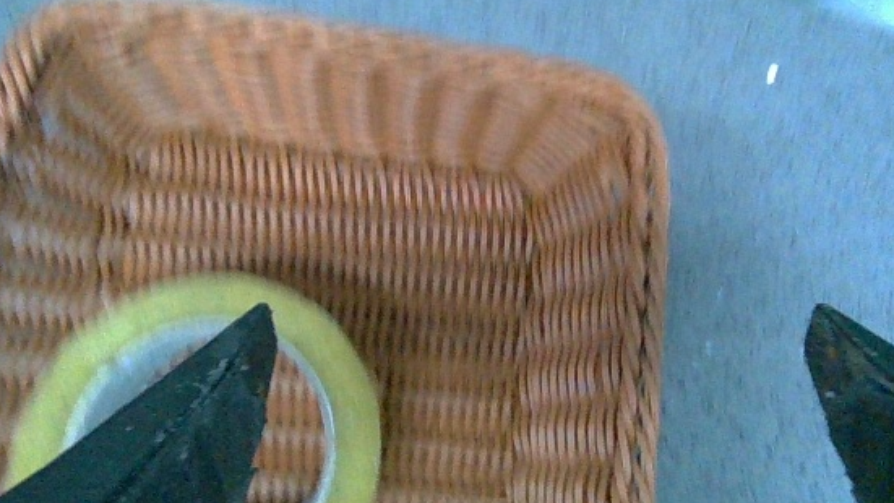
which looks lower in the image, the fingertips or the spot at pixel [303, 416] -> the spot at pixel [303, 416]
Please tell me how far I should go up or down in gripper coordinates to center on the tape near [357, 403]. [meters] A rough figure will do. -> 0.10 meters down
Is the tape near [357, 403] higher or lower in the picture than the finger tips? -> lower
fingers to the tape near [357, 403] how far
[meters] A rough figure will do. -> roughly 0.13 meters
